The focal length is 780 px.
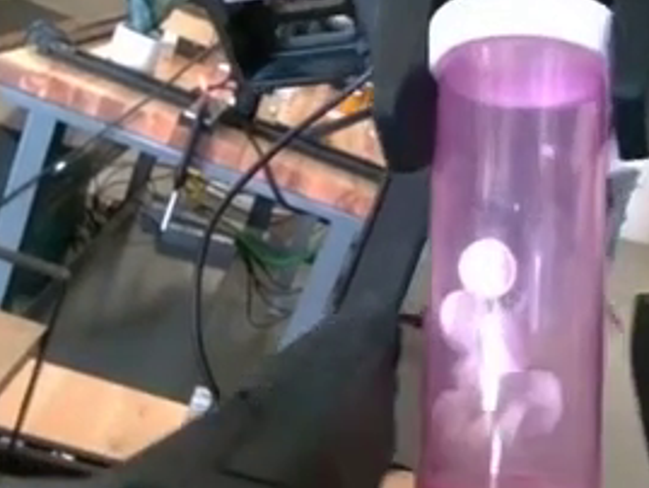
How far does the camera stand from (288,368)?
82 mm

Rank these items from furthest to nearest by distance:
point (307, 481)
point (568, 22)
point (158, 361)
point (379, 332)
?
point (158, 361) → point (568, 22) → point (379, 332) → point (307, 481)

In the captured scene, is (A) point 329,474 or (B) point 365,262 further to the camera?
(B) point 365,262

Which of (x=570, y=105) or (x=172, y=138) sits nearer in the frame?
(x=570, y=105)

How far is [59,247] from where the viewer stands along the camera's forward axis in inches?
83.06

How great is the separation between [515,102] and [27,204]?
60.18 inches

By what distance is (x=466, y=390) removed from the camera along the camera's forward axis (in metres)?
0.10

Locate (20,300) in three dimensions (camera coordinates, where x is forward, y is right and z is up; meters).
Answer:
(1.786, -0.628, -0.115)

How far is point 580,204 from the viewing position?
0.11 metres

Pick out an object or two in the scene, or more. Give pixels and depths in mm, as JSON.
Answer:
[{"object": "white cap", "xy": [519, 18], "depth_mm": 112}]

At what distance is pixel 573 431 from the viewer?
99 mm

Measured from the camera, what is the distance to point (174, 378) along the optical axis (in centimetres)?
207.9

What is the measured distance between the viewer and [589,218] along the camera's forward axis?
0.11m

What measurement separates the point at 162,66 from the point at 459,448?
5.438 ft

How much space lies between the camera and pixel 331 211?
57.42 inches

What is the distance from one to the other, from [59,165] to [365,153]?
58.8 centimetres

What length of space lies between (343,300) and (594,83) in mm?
376

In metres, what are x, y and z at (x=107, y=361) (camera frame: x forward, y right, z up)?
(2.057, -0.519, -0.283)
